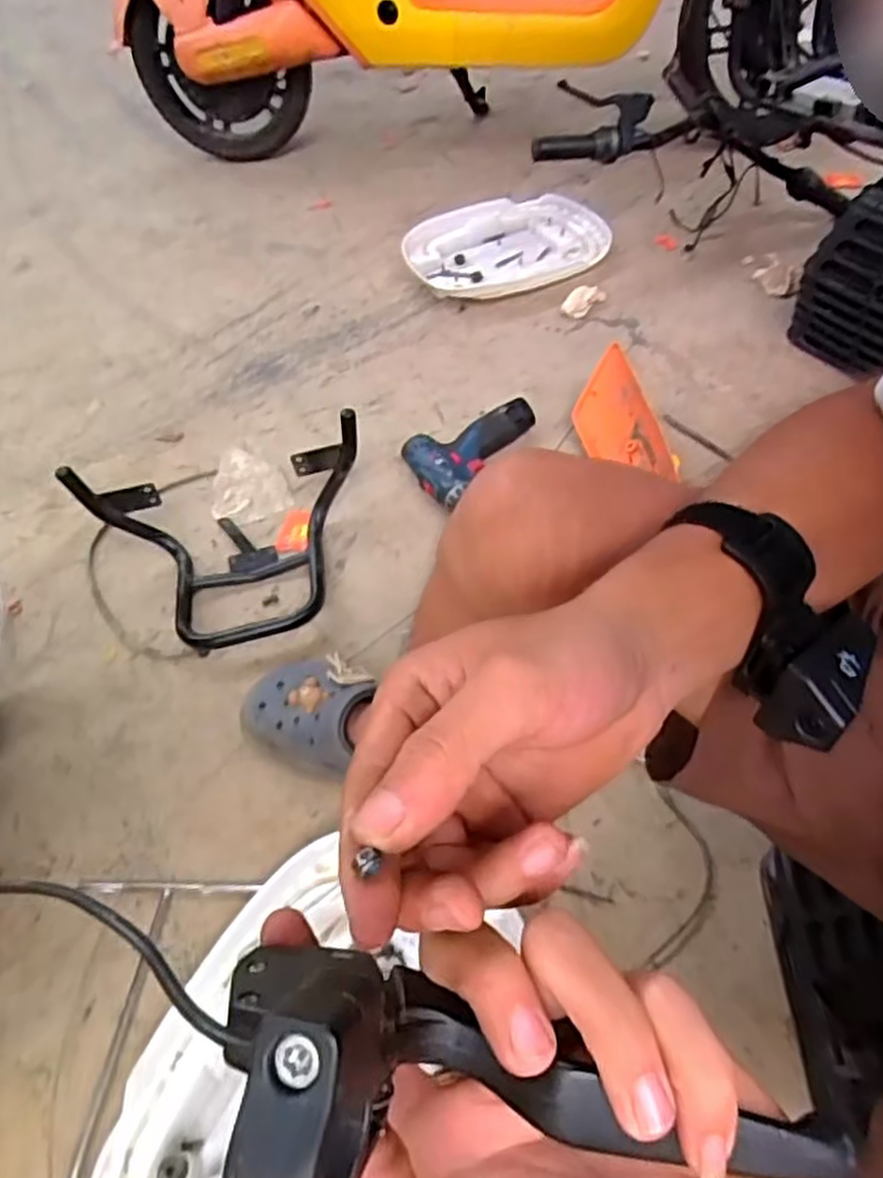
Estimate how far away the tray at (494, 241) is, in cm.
132.7
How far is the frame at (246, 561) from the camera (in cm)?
85.1
